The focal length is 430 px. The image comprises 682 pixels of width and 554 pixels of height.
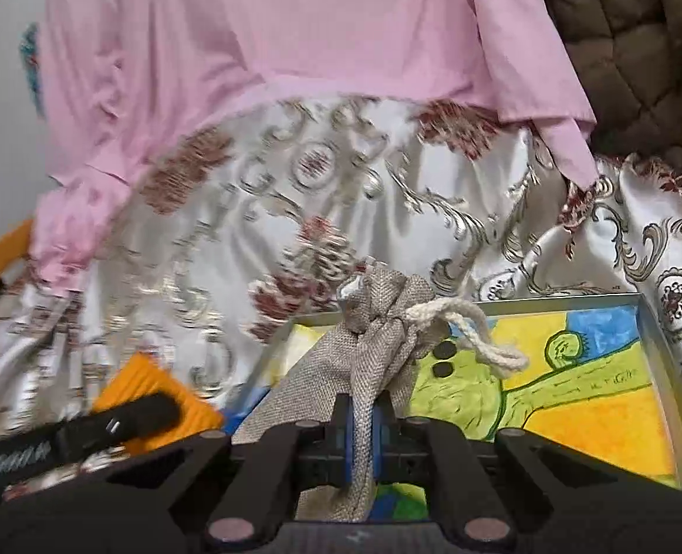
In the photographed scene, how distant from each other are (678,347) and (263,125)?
544 millimetres

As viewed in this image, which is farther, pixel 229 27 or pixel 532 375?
pixel 229 27

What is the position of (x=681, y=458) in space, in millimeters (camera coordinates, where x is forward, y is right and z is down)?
(196, 217, 114)

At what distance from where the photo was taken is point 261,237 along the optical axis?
0.478 m

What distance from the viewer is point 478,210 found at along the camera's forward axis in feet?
1.446

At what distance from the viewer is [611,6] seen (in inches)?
16.69

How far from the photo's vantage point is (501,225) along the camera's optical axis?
43.8cm

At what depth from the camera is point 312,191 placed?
0.489m

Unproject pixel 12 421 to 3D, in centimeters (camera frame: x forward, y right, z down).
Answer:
(33.0, -33.6, 14.0)

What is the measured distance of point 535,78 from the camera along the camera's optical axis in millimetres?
485

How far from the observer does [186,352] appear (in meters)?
0.437

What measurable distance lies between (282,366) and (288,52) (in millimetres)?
624

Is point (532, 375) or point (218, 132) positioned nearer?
point (532, 375)

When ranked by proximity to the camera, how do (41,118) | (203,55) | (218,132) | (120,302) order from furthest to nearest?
(41,118) > (203,55) > (218,132) > (120,302)

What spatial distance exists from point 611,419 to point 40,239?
85.5 centimetres

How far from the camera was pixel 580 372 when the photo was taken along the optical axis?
12.16 inches

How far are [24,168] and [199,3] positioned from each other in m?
0.732

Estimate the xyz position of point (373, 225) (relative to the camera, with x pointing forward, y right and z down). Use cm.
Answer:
(45.2, 3.4, -5.4)

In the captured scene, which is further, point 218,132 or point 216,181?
point 218,132

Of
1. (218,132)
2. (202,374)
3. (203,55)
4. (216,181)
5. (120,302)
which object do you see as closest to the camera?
(202,374)

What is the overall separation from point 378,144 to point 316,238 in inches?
5.24

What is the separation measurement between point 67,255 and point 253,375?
0.495 meters

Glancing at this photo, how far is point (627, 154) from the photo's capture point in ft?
1.569
